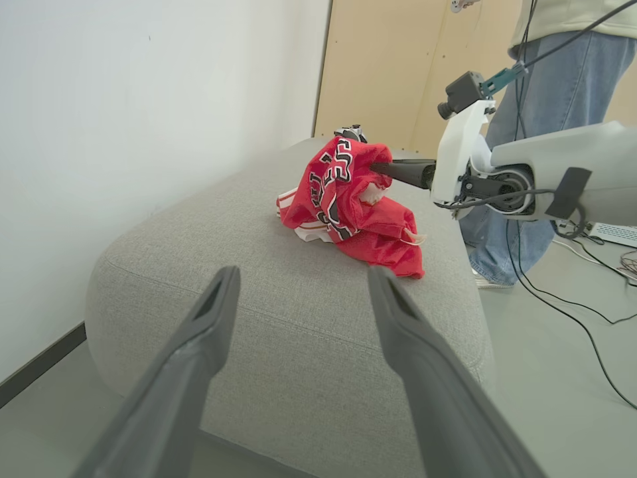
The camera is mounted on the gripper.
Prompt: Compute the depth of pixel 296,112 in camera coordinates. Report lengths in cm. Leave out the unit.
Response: 172.3

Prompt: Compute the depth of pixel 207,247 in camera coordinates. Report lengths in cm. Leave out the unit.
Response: 44.3

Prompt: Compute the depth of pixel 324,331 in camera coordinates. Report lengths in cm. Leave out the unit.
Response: 37.3

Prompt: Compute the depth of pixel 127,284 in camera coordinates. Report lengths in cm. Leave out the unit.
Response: 41.0

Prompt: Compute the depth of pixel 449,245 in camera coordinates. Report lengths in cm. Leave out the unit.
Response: 56.9

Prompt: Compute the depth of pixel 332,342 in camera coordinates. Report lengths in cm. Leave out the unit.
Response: 36.9

